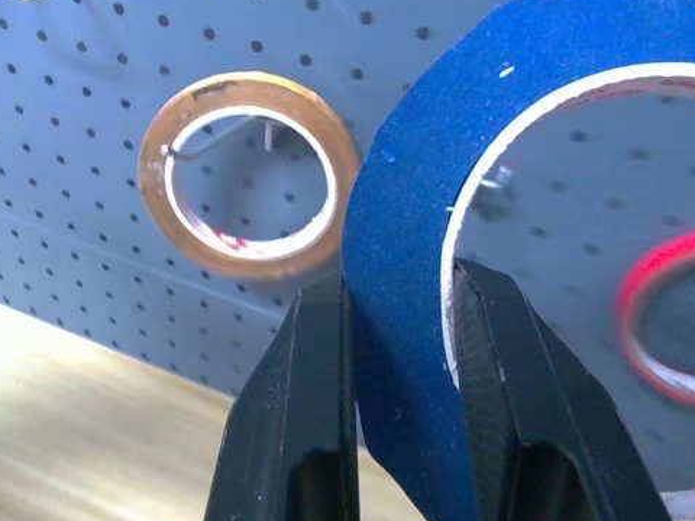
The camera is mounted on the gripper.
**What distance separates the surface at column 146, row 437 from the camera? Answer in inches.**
14.7 in

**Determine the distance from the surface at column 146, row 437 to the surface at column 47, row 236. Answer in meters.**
0.153 m

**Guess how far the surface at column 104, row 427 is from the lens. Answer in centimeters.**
37.6 cm

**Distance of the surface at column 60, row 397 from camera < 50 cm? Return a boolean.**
true

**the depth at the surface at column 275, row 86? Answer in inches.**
9.6 in

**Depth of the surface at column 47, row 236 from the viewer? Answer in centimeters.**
38.9 cm

